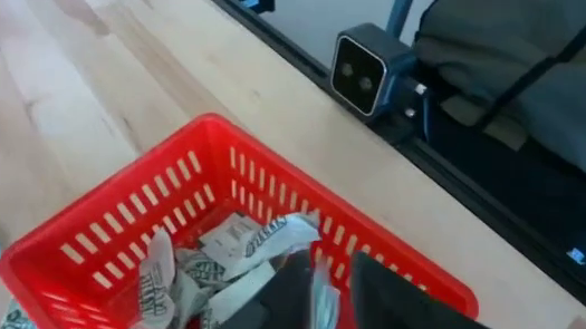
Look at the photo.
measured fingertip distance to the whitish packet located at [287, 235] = 5.7 centimeters
